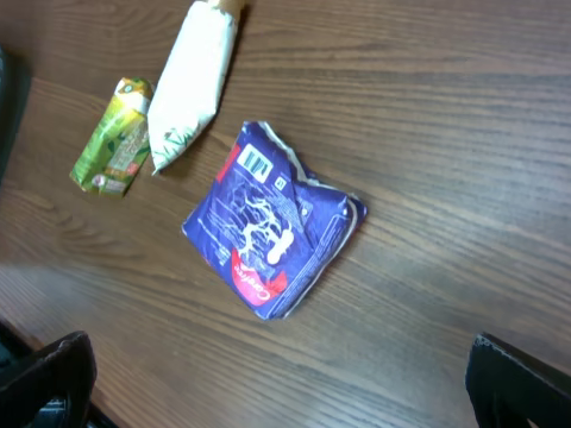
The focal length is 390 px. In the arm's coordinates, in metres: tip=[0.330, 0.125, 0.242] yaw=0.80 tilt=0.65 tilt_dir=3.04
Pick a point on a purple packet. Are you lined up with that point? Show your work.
Purple packet: pixel (270, 226)
Spot straight below the gripper: (407, 272)
Offset right in the picture ≈ -0.099 m
Offset up in the picture ≈ 0.038 m
Picture right, in the arm's axes = (cos(yaw), sin(yaw)) = (cos(0.80), sin(0.80)) = (0.697, 0.717)
Picture up, in the arm's axes = (-sin(yaw), cos(yaw)) = (-0.717, 0.697)
Move = offset right × picture right + offset up × picture up = -0.099 × (0.697, 0.717) + 0.038 × (-0.717, 0.697) = (-0.096, -0.044) m
New position = tip + move = (0.330, 0.125) + (-0.096, -0.044) = (0.234, 0.081) m
Length of the move = √((-0.096)² + (-0.044)²) = 0.106 m
Lined up (within 0.02 m)? 0.106 ≥ 0.02, so no
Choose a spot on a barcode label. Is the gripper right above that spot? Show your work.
Barcode label: pixel (251, 159)
Spot straight below the gripper: (407, 272)
Offset right in the picture ≈ -0.119 m
Offset up in the picture ≈ 0.094 m
Picture right, in the arm's axes = (cos(yaw), sin(yaw)) = (cos(0.80), sin(0.80)) = (0.697, 0.717)
Picture up, in the arm's axes = (-sin(yaw), cos(yaw)) = (-0.717, 0.697)
Move = offset right × picture right + offset up × picture up = -0.119 × (0.697, 0.717) + 0.094 × (-0.717, 0.697) = (-0.150, -0.020) m
New position = tip + move = (0.330, 0.125) + (-0.150, -0.020) = (0.180, 0.105) m
Length of the move = √((-0.150)² + (-0.020)²) = 0.151 m
Lined up (within 0.02 m)? 0.151 ≥ 0.02, so no
